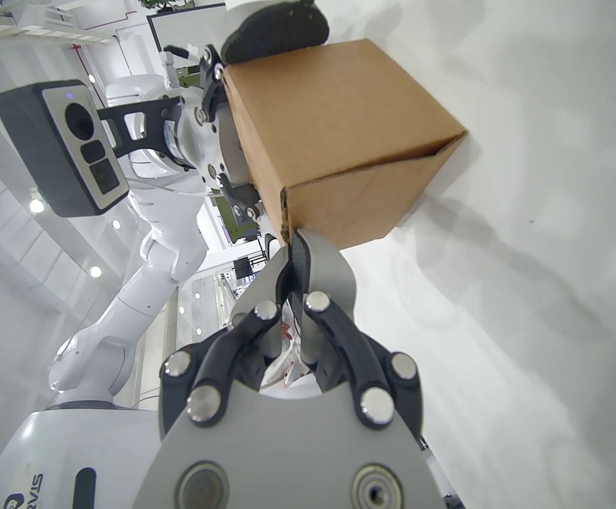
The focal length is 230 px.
the point at (244, 330) z-depth ... 76 mm
greater camera distance (the point at (527, 154), the point at (113, 407)) ... the point at (113, 407)
camera proximity the point at (207, 11) vs the point at (268, 349) ... the point at (268, 349)
